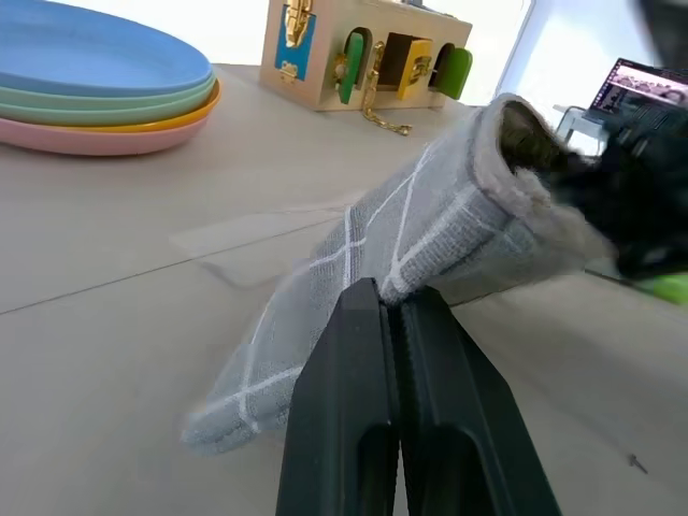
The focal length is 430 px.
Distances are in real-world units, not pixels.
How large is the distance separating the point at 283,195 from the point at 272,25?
31.1 cm

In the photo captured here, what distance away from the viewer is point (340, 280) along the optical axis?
12.4 cm

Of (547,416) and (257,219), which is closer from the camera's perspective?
(547,416)

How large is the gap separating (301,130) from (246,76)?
0.648 ft

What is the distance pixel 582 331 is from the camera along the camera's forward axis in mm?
259

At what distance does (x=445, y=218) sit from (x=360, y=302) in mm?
20

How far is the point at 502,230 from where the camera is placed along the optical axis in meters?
0.07

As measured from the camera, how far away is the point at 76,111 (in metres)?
0.24

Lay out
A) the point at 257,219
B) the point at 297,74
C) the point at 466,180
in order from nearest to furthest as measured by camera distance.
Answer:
the point at 466,180, the point at 257,219, the point at 297,74

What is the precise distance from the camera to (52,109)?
24.0cm

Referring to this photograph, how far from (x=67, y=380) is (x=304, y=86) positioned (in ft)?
1.43

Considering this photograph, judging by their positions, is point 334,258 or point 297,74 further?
point 297,74

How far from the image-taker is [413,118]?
0.58 meters

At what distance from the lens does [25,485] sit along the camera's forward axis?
12.5 cm

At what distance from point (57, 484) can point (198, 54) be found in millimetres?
338

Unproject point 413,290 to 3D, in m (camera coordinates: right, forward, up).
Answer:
(0.013, 0.078, -0.005)

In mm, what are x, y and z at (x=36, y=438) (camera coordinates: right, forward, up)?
(-100, 137, -56)

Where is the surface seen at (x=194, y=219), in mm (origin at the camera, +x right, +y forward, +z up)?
(-93, 263, 27)

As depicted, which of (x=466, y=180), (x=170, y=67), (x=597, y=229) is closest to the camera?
(x=466, y=180)

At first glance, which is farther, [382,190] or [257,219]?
[257,219]

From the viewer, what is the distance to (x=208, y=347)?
185 millimetres

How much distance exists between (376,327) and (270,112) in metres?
0.44

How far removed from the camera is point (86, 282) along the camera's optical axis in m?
0.20
